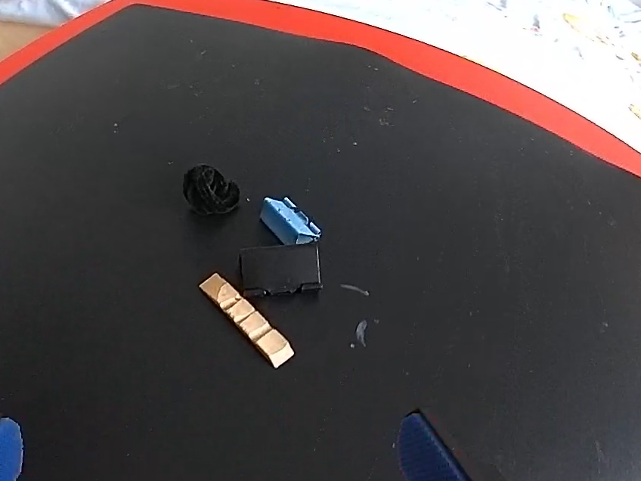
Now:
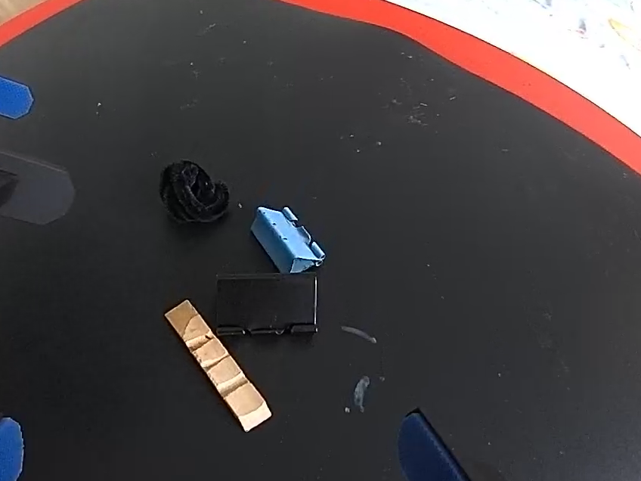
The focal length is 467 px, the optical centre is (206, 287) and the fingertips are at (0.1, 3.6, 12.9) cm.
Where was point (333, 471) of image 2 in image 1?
[347, 393]
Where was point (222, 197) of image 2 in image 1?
[234, 192]
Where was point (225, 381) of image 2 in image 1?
[254, 330]
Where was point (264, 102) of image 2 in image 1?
[257, 115]
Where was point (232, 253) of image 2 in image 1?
[247, 234]
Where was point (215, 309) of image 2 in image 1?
[240, 277]
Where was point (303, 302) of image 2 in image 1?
[309, 267]
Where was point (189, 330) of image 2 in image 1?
[221, 295]
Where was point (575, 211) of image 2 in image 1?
[529, 187]
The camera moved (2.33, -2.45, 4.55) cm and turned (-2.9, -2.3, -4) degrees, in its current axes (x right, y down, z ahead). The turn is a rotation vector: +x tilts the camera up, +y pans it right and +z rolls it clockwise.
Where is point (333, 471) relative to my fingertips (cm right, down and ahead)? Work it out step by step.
In image 1: (347, 393)
Lens distortion: too large to triangulate
Depth by eye ≈ 15.7 cm
Right of the camera ≈ 4.6 cm
Down from the camera ≈ 6.7 cm
Offset = (right, down, depth) - fingertips = (4.6, 6.7, 15.7) - (0.1, 3.6, 12.9) = (4.5, 3.1, 2.8) cm
Between the fingers? no
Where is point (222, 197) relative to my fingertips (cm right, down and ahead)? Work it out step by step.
In image 1: (234, 192)
Lens distortion: small
With the camera's turn undone = (234, 192) rotated by (2.9, 2.3, 4) degrees = (261, 170)
Disparity in x = 261 - 222 = 39 px
Pixels from centre = 261 - 206 = 55 px
Depth = (focal length * move right - pixels from centre * move ahead) / disparity = (467 * 2.33 - 55 * 4.55) / 39 = (1088.11 - 250.25) / 39 = 837.86 / 39 = 21.5 cm
Right of the camera = (x - centre x) * depth / focal length = (222 - 206) * 21.5 / 467 = 0.7 cm
Down from the camera = (y - centre y) * depth / focal length = (197 - 287) * 21.5 / 467 = -4.1 cm
Offset = (right, down, depth) - fingertips = (0.7, -4.1, 21.5) - (0.1, 3.6, 12.9) = (0.6, -7.7, 8.6) cm
Between the fingers? no
